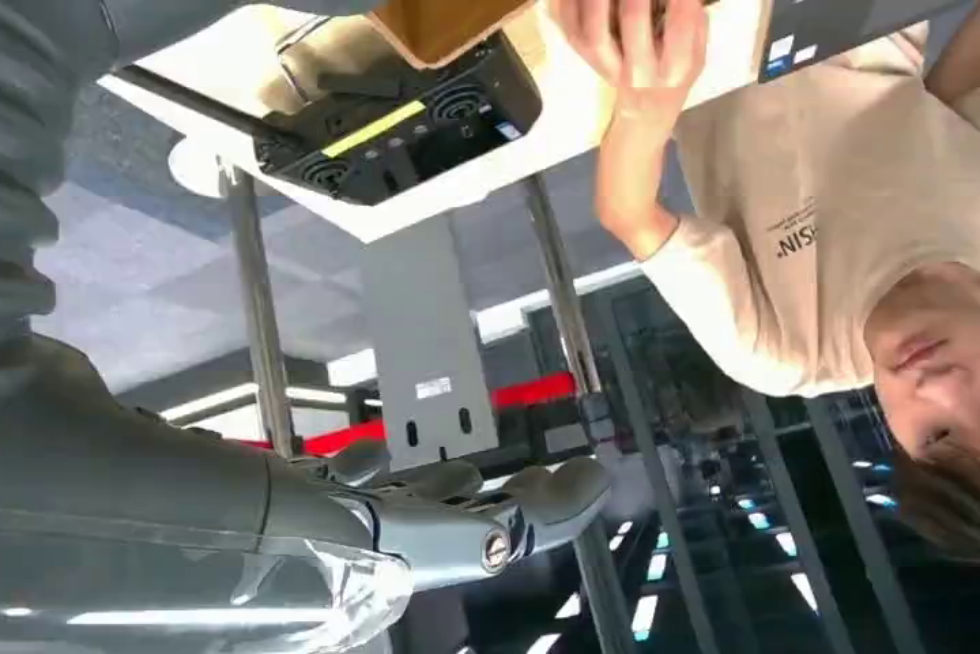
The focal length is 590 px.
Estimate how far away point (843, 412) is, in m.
3.14
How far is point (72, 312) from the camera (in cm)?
237.8
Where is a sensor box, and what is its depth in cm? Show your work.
Pixel: (403, 120)
Edges: (270, 175), (521, 61)
Span in pixels = sqrt((521 - 270)^2 + (175 - 61)^2) = 276 px
Physical span: about 18.7 cm
Distance = focal length * physical span / span in pixels = 590 * 18.7 / 276 = 40.0 cm
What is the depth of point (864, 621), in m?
2.89
